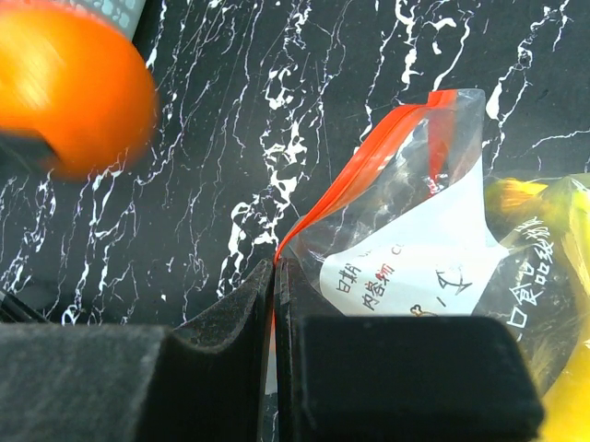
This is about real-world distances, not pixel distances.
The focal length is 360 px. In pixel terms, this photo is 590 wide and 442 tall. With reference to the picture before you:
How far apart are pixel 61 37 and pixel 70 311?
15.21 inches

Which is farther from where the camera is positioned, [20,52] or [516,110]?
[516,110]

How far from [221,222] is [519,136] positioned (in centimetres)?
25.6

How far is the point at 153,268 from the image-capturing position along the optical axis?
1.255 ft

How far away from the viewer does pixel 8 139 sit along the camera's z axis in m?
0.14

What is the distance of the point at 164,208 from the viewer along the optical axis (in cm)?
38.6

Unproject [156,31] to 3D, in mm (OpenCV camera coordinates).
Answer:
(-165, -228, 425)

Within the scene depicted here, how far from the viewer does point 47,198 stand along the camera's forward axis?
0.48 metres

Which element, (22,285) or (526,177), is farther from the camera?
(22,285)

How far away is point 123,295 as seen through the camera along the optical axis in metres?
0.40

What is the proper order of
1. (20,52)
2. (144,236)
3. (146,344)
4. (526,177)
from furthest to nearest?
(144,236) → (526,177) → (20,52) → (146,344)

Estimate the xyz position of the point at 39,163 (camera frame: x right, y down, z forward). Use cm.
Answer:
(-10.9, -2.6, 15.2)

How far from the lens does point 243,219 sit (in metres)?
0.34

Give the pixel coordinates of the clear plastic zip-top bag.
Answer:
(415, 250)

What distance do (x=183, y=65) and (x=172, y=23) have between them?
0.06 m

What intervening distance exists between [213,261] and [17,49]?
0.24m

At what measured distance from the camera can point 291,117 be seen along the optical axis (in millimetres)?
331

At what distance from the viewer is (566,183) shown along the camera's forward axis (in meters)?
0.23
